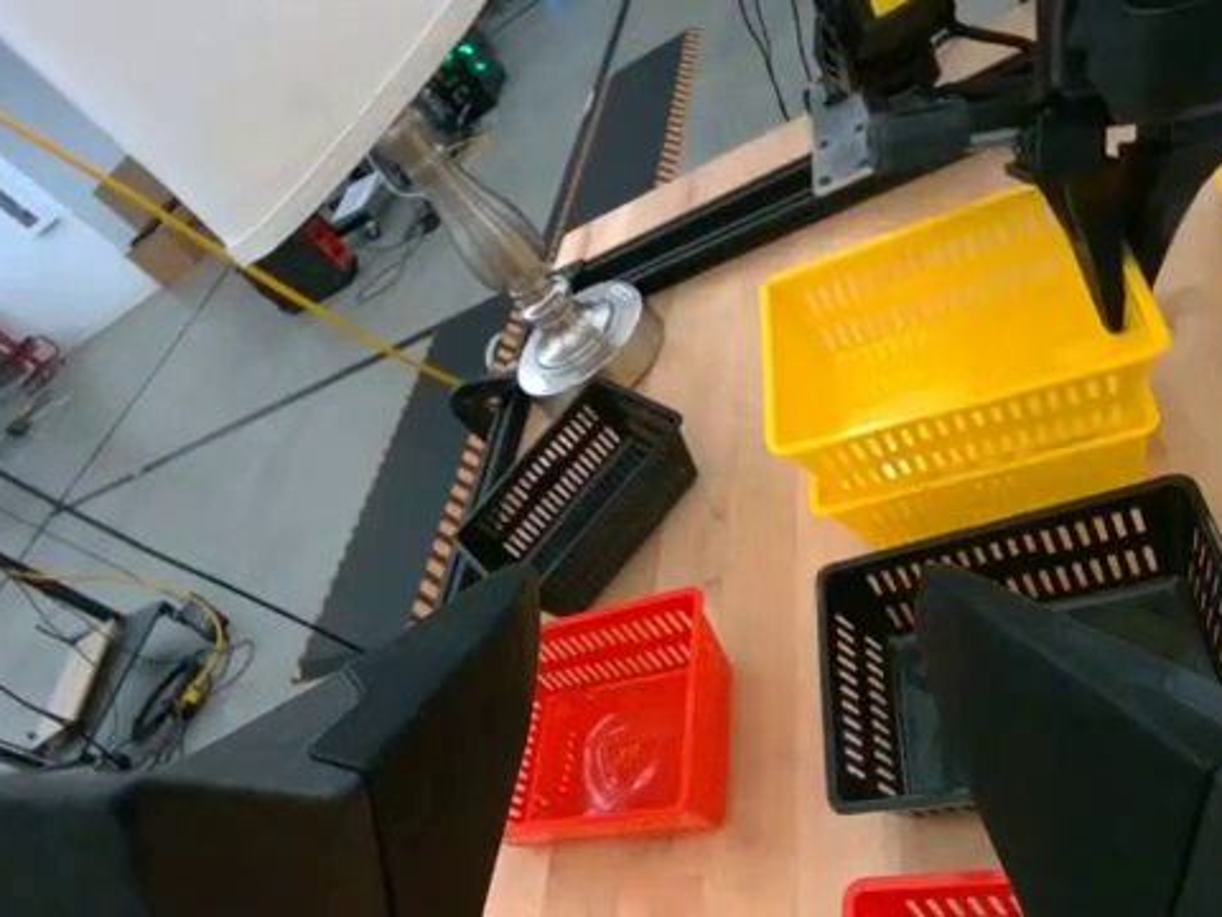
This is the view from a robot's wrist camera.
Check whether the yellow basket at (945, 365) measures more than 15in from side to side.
No.
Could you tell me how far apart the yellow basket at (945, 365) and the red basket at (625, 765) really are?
0.274m.
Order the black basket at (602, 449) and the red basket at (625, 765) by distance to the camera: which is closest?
The red basket.
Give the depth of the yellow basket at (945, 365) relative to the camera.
0.443m.
